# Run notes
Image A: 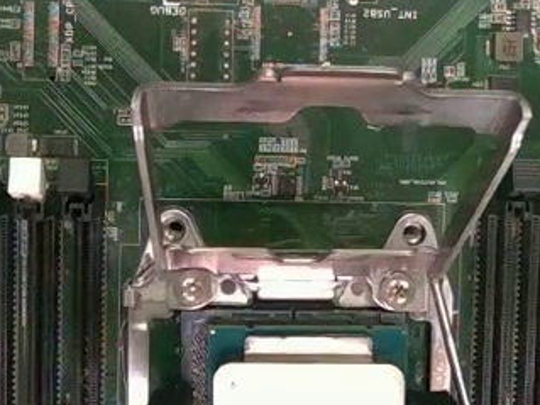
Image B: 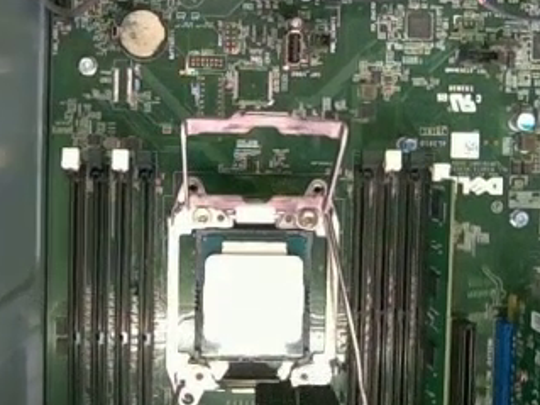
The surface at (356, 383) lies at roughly 31.3 cm from the camera.
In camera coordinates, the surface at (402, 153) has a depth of 29.3 cm.
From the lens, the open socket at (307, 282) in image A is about 15.5 cm away.
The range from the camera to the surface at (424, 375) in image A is 16.5 cm.
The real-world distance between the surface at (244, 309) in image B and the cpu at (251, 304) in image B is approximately 0.4 cm.
